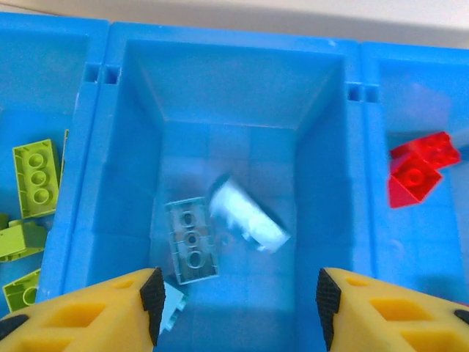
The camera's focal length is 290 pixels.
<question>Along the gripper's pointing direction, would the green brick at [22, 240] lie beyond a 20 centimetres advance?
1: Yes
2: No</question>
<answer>2: No</answer>
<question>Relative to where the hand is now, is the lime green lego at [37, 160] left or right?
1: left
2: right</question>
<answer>1: left</answer>
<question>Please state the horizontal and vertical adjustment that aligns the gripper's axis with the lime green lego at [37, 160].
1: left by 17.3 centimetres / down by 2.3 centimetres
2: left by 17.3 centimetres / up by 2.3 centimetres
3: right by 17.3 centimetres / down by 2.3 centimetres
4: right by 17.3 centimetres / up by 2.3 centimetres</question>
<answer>1: left by 17.3 centimetres / down by 2.3 centimetres</answer>
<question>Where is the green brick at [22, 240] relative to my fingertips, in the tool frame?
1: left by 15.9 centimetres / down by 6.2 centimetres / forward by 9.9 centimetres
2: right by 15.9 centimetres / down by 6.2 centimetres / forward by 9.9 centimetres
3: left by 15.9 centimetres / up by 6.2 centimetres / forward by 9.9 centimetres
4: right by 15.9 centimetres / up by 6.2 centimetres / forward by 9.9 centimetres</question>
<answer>1: left by 15.9 centimetres / down by 6.2 centimetres / forward by 9.9 centimetres</answer>
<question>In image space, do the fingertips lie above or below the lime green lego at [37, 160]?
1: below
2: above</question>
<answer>1: below</answer>
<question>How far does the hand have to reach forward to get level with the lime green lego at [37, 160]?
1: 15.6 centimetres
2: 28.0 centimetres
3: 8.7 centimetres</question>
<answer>1: 15.6 centimetres</answer>
